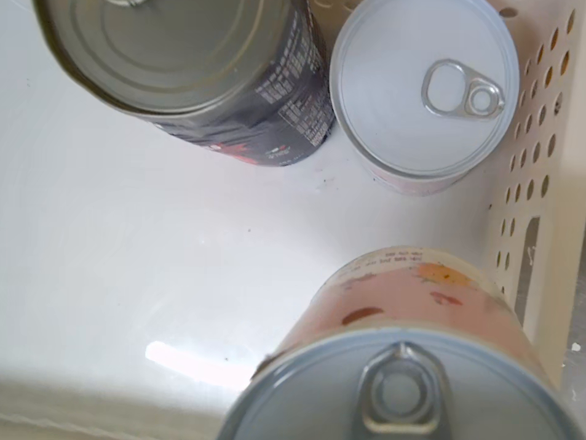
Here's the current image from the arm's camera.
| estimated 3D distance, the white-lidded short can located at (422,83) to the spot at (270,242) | 0.117 meters |
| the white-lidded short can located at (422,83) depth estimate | 0.163 meters |
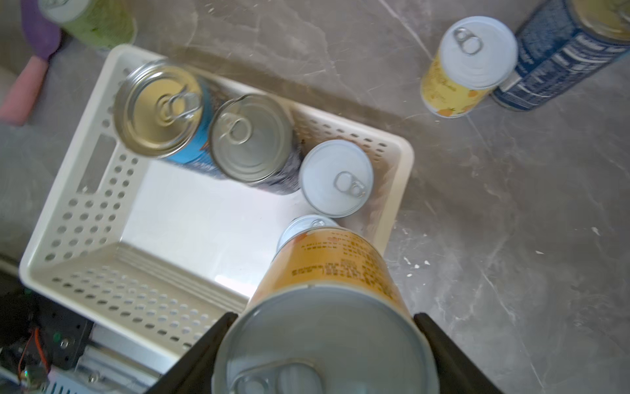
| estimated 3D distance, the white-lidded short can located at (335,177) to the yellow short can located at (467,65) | 0.175 meters |
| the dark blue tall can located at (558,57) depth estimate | 0.203 meters |
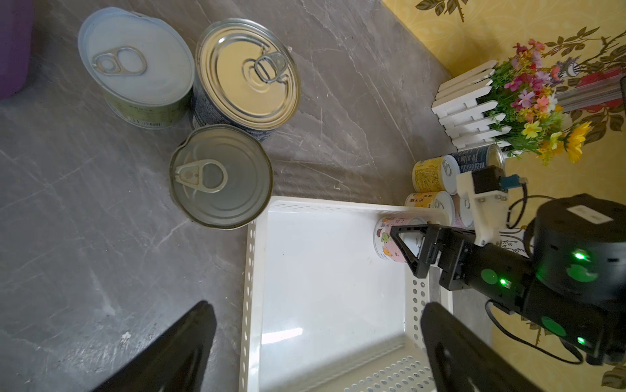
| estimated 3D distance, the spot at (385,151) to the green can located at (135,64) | 0.383 meters |
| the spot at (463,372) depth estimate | 0.071 meters |
